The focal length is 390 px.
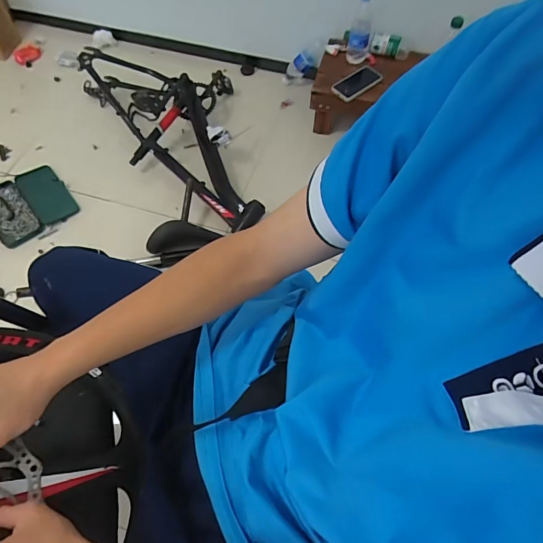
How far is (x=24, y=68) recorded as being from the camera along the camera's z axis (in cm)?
149.9

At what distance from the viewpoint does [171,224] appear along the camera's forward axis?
3.584 ft

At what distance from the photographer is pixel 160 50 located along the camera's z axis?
159.3 centimetres

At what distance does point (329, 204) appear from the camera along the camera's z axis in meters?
0.311

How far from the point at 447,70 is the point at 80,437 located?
57.6 centimetres

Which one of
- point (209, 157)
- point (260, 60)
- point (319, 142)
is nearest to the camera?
point (209, 157)

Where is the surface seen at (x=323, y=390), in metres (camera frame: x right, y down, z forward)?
(0.043, 0.099, 0.322)

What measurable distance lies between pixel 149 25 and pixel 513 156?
1.704 m

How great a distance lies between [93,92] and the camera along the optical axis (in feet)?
4.675

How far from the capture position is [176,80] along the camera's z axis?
1.289 m

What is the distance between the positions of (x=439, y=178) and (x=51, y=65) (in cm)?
177.8

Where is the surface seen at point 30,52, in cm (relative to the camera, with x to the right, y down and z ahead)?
(-94.3, -85.7, 150.7)

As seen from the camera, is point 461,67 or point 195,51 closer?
point 461,67

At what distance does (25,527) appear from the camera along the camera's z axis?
351mm

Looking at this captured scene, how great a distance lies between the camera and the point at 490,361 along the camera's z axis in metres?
0.228

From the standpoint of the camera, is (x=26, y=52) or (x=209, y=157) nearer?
(x=209, y=157)

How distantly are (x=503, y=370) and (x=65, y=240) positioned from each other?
4.145 ft

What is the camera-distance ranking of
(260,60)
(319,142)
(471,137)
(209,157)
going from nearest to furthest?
(471,137) < (209,157) < (319,142) < (260,60)

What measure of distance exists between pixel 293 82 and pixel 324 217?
1412 millimetres

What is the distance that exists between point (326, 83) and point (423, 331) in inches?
47.16

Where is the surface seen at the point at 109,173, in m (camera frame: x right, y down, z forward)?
(-0.544, -0.330, 1.297)

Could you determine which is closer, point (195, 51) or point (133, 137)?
point (133, 137)

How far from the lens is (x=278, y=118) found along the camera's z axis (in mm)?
1507
